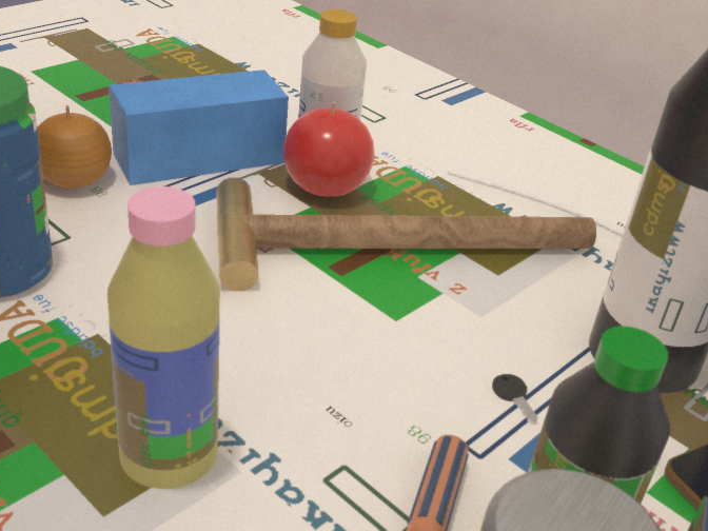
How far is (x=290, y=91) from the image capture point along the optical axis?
2.951 ft

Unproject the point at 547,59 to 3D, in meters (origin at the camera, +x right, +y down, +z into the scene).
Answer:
(0.221, -0.236, 1.035)

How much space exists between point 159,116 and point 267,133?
9.4cm

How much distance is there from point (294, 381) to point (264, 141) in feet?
0.875

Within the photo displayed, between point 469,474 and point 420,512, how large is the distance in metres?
0.059

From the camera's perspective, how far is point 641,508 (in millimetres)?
365

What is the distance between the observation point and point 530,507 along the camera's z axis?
0.360m

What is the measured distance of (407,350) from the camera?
59.9 cm

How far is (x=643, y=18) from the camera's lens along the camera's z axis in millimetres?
934

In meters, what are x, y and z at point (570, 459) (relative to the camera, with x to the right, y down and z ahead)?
(0.101, 0.091, 0.420)

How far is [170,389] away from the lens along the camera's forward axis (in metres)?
0.446

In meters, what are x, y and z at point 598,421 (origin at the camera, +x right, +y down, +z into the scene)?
(0.111, 0.071, 0.408)

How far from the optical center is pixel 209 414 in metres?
0.475

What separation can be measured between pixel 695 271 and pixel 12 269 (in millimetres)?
425

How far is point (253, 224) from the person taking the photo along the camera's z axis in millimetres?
659

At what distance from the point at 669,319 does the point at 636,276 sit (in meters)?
0.033

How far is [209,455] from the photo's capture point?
494 millimetres
